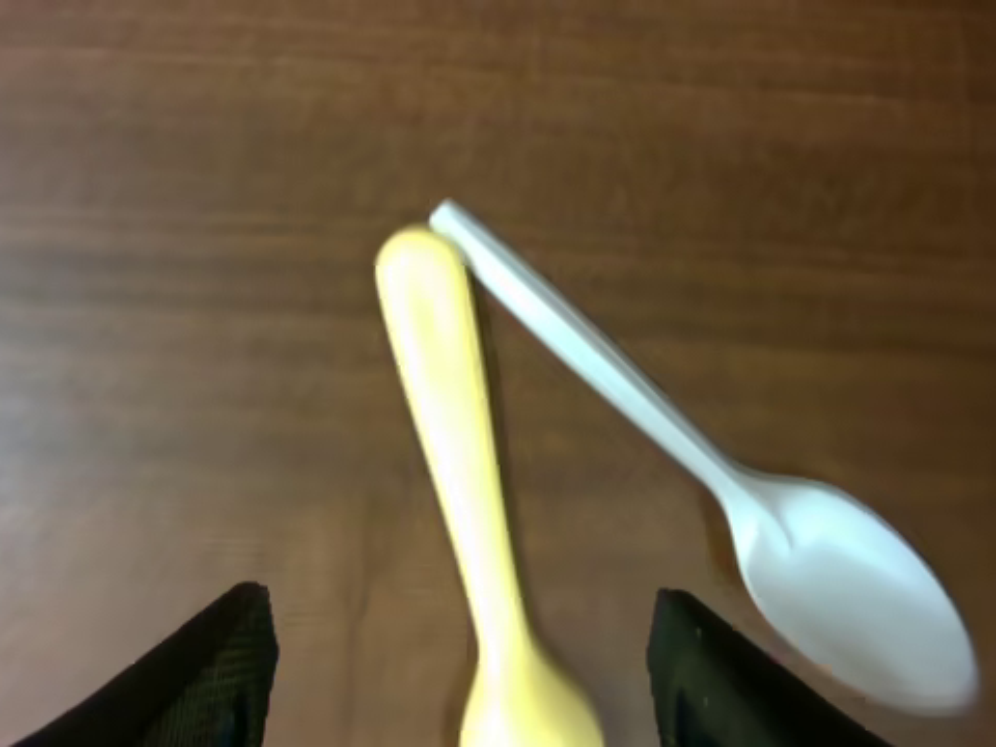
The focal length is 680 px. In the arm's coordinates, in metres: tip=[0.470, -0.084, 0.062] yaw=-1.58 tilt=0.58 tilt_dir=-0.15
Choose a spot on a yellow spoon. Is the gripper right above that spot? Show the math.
Yellow spoon: pixel (463, 457)
Spot straight below the gripper: (434, 554)
Offset right in the image: about 0.008 m
Offset up in the image: about 0.024 m
Image right, in the arm's axes = (cos(yaw), sin(yaw)) = (cos(-1.58), sin(-1.58)) = (-0.009, -1.000)
Image up, in the arm's axes = (-sin(yaw), cos(yaw)) = (1.000, -0.009)
Move = offset right * image right + offset up * image up = 0.008 * (-0.009, -1.000) + 0.024 * (1.000, -0.009) = (0.024, -0.008) m
New position = tip + move = (0.470, -0.084) + (0.024, -0.008) = (0.494, -0.092) m
Distance to move = sqrt(0.024^2 + (-0.008)^2) = 0.025 m
Lined up (within 0.02 m)? 0.025 >= 0.02, so no
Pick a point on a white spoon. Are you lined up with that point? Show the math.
White spoon: pixel (799, 561)
Spot straight below the gripper: (434, 554)
Offset right in the image: about 0.092 m
Offset up in the image: about -0.001 m
Image right, in the arm's axes = (cos(yaw), sin(yaw)) = (cos(-1.58), sin(-1.58)) = (-0.009, -1.000)
Image up, in the arm's axes = (-sin(yaw), cos(yaw)) = (1.000, -0.009)
Move = offset right * image right + offset up * image up = 0.092 * (-0.009, -1.000) + (-0.001) * (1.000, -0.009) = (-0.002, -0.092) m
New position = tip + move = (0.470, -0.084) + (-0.002, -0.092) = (0.468, -0.176) m
Distance to move = sqrt((-0.002)^2 + (-0.092)^2) = 0.092 m
Lined up (within 0.02 m)? 0.092 >= 0.02, so no
